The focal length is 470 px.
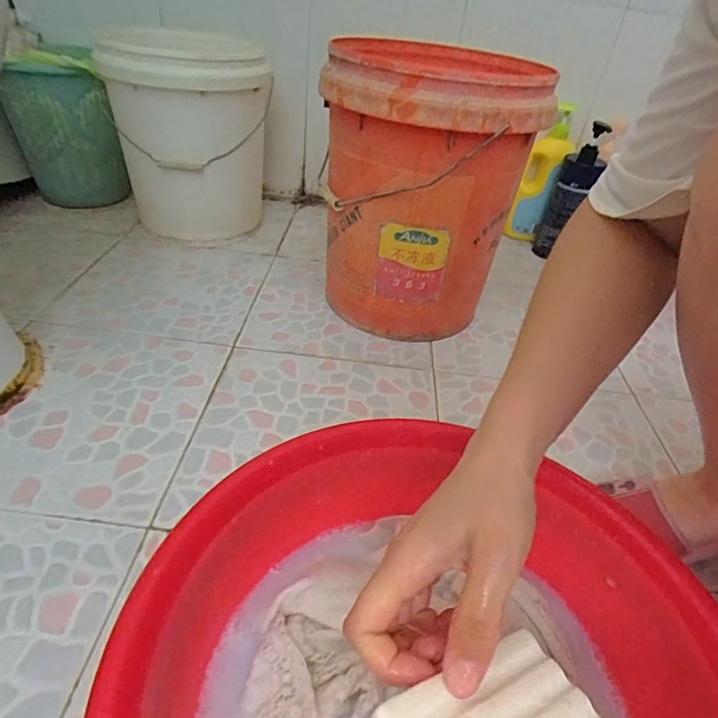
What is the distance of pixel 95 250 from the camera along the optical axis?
33.37 inches

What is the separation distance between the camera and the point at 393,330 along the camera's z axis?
738 mm

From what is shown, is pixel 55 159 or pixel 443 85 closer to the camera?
pixel 443 85

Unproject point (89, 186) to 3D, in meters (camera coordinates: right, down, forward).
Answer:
(-0.516, -0.331, 0.910)

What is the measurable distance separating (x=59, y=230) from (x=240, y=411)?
577mm

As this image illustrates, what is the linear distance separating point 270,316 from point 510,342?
388 millimetres

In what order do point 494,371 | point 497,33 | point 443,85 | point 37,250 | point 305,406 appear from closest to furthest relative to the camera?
point 443,85 → point 305,406 → point 494,371 → point 37,250 → point 497,33

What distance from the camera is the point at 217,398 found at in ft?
1.977

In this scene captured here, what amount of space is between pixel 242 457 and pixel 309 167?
3.102 feet

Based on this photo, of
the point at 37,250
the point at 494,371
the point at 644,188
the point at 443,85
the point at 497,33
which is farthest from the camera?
the point at 497,33

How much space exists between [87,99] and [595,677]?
3.330ft

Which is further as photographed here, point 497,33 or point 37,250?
point 497,33

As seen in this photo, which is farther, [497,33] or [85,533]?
[497,33]

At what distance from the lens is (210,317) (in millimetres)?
733

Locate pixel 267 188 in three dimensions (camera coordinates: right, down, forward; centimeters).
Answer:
(-21.2, -39.5, 109.9)

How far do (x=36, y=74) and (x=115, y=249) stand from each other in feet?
0.919

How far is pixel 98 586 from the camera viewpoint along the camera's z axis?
410 mm

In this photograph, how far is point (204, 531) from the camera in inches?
12.68

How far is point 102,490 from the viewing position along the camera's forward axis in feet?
1.583

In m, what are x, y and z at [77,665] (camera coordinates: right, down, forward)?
(-0.216, 0.235, 0.364)

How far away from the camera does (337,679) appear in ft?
1.067

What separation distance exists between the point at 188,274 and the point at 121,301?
0.129 meters

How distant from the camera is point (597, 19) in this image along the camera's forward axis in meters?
0.902
